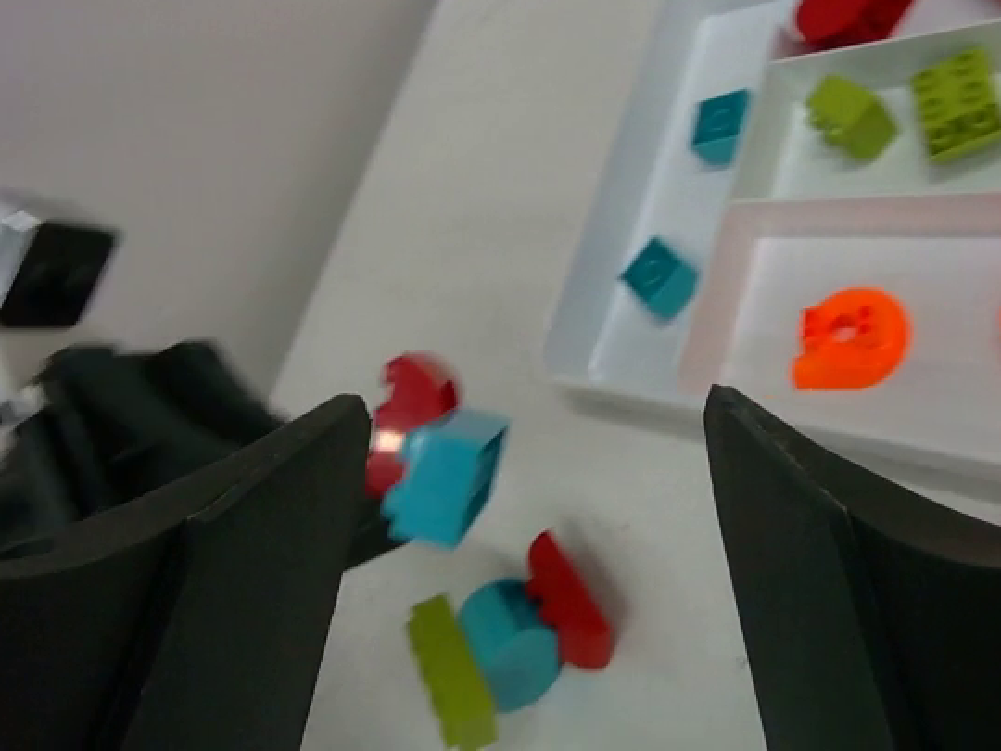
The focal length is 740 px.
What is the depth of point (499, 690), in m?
0.342
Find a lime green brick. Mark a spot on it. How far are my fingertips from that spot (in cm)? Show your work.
Where the fingertips would meet: pixel (535, 405), depth ≈ 14.9 cm
Lime green brick: pixel (460, 696), depth ≈ 32.2 cm
Ahead = object depth − fingertip depth = 32.2 − 14.9 = 17.3 cm
Right of the fingertips ≈ -3.9 cm
Down from the fingertips ≈ 15.1 cm
Distance = √(ahead² + right² + down²) = √(17.3² + (-3.9)² + 15.1²) = 23.3 cm
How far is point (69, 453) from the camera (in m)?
0.226
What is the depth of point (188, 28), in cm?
69.0
